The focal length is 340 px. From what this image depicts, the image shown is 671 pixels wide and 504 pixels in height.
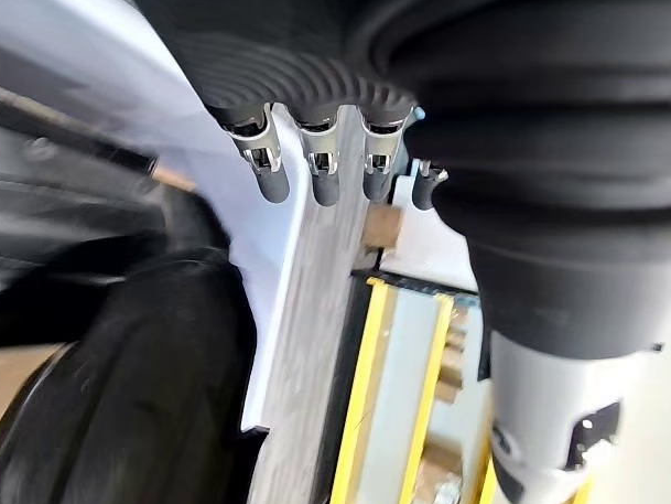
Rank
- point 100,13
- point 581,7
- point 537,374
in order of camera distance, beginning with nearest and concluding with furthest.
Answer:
point 581,7 < point 537,374 < point 100,13

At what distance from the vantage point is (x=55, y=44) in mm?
175

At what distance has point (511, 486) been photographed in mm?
70

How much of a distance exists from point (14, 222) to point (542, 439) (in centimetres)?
26.3

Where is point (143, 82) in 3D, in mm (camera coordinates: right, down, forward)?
(-112, -99, 211)

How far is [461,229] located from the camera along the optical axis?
2.49 inches

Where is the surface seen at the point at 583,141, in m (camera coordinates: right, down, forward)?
(0.031, -0.014, 0.043)

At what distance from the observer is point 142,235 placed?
0.27 m

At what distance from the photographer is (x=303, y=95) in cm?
8.8

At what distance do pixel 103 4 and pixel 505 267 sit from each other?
200 millimetres

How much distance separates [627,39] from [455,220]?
0.03 m

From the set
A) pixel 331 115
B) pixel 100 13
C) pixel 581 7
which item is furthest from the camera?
pixel 100 13

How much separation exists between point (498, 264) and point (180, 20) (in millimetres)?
74

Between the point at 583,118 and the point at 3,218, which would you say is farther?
the point at 3,218

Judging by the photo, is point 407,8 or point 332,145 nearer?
point 407,8

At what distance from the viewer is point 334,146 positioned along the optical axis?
151mm

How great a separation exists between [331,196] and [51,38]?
15.0cm

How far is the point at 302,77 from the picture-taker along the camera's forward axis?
81 millimetres

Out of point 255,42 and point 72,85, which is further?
point 72,85

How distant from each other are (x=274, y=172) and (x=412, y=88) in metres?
0.10

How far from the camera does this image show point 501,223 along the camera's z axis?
0.06 m

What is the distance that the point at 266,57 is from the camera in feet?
0.25

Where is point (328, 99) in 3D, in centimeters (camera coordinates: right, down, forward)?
(-0.2, -3.8, 9.0)
